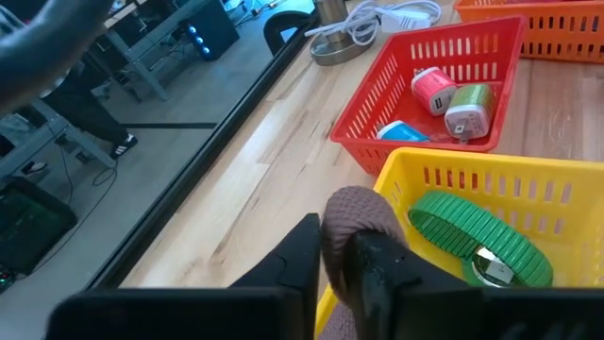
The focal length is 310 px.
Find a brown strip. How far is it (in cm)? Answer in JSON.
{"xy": [354, 227], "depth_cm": 9.0}
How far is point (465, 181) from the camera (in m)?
0.183
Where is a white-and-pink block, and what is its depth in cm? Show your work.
Position in the image: (433, 87)
Opposite edges: (421, 102), (447, 76)
Apparent size = √((447 − 421)² + (102 − 76)²) = 37 px
Real size ≈ 3.1 cm
Depth = focal length × real size / apparent size = 310 × 3.1 / 37 = 26.0 cm
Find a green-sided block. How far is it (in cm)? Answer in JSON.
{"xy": [468, 107], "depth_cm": 23.1}
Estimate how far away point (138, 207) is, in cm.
199.9
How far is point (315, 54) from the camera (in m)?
0.445
